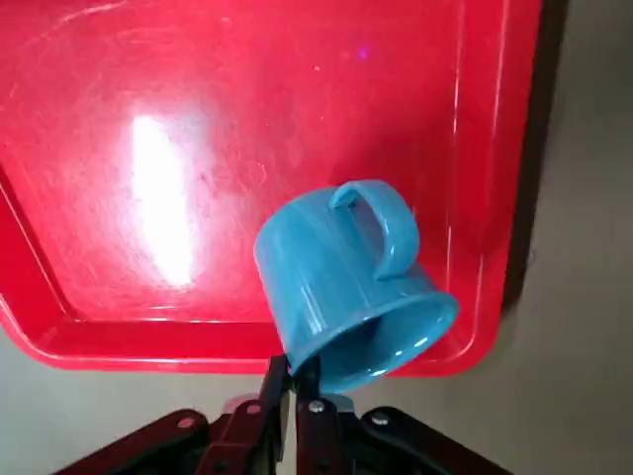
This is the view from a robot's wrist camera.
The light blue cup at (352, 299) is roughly 6.3 cm across.
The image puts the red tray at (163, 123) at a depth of 21.5 cm.
